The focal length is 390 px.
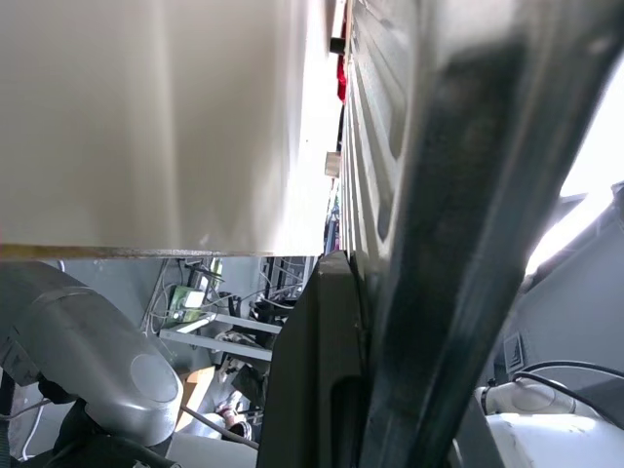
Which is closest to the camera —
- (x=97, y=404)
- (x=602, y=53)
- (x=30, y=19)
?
(x=602, y=53)

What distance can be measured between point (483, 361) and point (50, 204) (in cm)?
7.0

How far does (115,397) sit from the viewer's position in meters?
0.323

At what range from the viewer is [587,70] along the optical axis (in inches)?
1.40

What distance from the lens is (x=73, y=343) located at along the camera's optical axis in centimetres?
33.2

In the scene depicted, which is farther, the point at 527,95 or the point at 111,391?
the point at 111,391

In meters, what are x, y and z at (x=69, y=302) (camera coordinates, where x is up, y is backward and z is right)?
(-0.063, -0.355, -0.226)

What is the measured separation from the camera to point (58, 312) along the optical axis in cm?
34.5

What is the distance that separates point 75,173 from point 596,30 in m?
0.072

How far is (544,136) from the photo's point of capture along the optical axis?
1.54 inches

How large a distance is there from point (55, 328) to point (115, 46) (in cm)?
35.1

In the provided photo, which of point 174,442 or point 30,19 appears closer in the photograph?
point 30,19

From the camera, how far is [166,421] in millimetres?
346

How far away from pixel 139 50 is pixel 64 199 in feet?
0.108

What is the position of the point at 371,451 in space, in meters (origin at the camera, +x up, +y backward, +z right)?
(-0.037, -0.064, 0.010)

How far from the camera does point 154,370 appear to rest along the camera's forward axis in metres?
0.355

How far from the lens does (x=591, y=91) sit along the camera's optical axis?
36 mm

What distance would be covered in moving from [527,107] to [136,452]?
37.1cm

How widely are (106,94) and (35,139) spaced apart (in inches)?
0.61

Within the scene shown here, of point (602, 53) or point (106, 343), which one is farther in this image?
point (106, 343)

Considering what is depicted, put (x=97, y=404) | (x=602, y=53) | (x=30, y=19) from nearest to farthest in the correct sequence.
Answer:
(x=602, y=53) → (x=30, y=19) → (x=97, y=404)

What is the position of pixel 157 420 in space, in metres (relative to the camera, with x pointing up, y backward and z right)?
(-0.165, -0.338, -0.137)

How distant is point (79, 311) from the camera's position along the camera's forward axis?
13.85 inches
